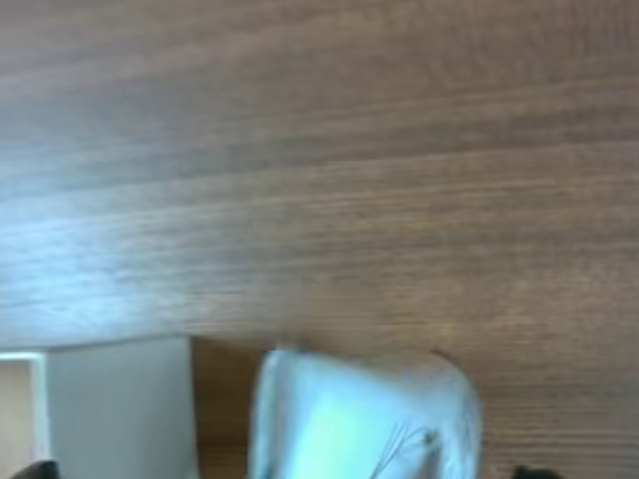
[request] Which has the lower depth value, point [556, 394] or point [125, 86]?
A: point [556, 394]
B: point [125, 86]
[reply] A
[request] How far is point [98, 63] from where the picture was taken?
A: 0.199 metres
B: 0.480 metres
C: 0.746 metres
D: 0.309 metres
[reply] D
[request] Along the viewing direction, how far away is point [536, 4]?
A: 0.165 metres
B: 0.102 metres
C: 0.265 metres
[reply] C
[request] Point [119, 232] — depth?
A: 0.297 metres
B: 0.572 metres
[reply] A
